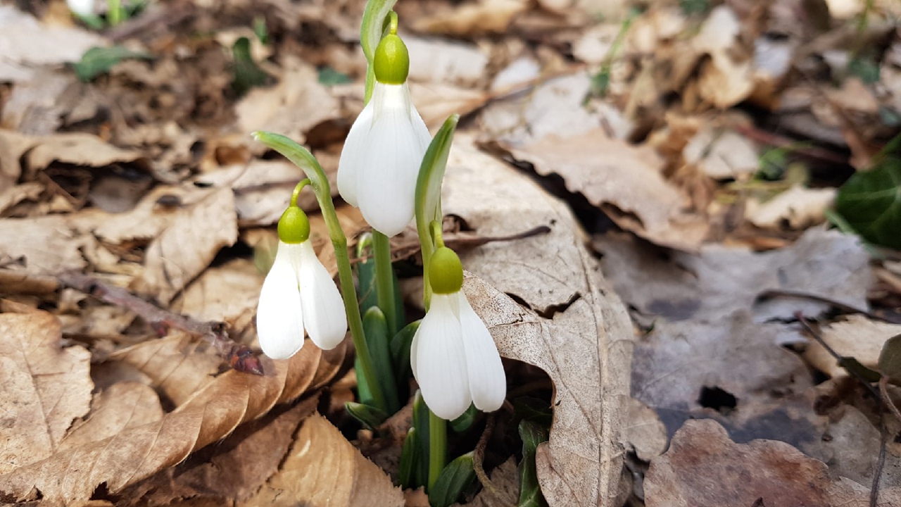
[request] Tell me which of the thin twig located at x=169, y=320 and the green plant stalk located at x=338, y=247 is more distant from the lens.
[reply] The thin twig.
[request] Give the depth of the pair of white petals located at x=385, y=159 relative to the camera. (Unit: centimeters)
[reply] ~9.5 cm.
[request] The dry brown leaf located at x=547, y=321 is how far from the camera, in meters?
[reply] ~0.128 m.
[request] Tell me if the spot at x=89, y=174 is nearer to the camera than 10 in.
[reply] Yes.
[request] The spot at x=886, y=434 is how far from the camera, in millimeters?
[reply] ~129 mm.
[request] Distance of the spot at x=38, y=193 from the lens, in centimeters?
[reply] ~18.1 cm.
